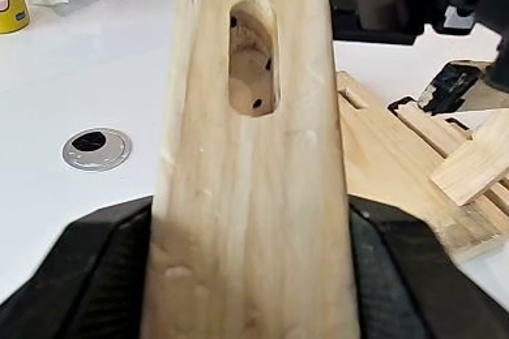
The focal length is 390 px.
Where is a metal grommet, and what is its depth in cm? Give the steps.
Position in the image: (94, 150)
Endpoints: (63, 149), (131, 149)
Size in pixels = 131 - 63 = 68 px
Real size ≈ 5.9 cm
Distance = focal length · real size / size in pixels = 390 · 5.9 / 68 = 33.8 cm
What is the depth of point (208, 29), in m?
0.095
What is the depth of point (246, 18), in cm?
10.1
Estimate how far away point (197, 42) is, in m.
0.094
